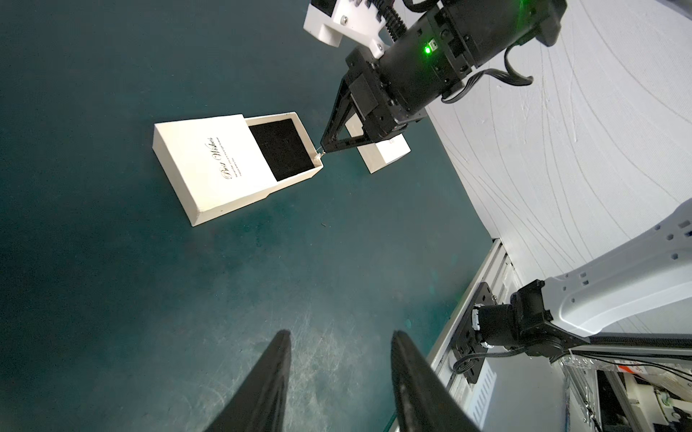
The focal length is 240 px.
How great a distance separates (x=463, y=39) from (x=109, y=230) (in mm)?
288

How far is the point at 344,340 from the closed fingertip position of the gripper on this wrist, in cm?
19.6

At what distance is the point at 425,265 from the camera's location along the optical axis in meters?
0.412

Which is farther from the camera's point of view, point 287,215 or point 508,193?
point 508,193

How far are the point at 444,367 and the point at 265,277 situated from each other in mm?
301

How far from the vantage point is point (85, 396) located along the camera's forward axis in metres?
0.150

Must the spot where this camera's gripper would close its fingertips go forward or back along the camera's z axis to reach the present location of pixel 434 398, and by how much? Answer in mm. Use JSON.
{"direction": "back", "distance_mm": 32}

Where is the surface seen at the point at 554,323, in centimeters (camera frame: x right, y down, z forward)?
(29.3, 14.7, 33.5)

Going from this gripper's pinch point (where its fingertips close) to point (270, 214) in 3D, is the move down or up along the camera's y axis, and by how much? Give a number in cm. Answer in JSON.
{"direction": "up", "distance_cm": 4.6}

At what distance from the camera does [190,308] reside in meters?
0.196

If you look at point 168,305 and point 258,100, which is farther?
point 258,100

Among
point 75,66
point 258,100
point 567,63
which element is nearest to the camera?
point 75,66

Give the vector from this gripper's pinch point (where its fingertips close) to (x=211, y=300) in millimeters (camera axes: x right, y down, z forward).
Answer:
(-112, 22, 111)

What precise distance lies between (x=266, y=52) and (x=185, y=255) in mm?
280

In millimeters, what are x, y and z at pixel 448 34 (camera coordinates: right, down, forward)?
(75, -117, 173)

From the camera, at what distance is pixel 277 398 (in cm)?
7.9

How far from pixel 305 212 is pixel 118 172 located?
170 mm

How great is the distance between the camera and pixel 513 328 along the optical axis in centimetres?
38.6

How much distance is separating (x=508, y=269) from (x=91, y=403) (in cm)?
74.8

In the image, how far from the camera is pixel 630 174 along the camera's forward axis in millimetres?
479

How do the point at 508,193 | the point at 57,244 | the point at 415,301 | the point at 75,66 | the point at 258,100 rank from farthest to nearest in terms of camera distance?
the point at 508,193
the point at 415,301
the point at 258,100
the point at 75,66
the point at 57,244

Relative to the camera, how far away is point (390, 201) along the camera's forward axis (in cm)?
40.9

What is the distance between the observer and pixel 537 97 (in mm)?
528

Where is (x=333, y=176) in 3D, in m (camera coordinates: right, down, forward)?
(-0.013, -0.043, 0.342)

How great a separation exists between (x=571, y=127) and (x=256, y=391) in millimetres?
702

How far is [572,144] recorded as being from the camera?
514 mm
